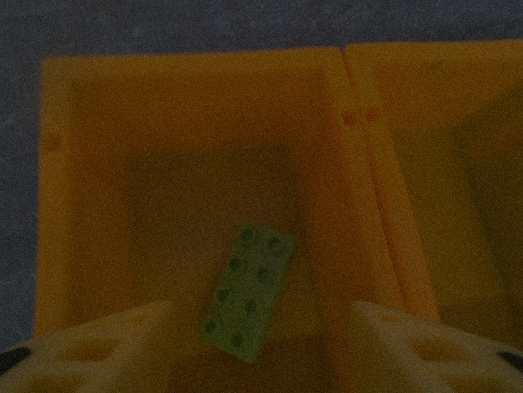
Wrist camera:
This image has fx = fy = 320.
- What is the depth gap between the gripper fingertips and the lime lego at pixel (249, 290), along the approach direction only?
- 5.4 centimetres.
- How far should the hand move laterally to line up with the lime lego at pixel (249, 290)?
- Left by 0.6 centimetres.
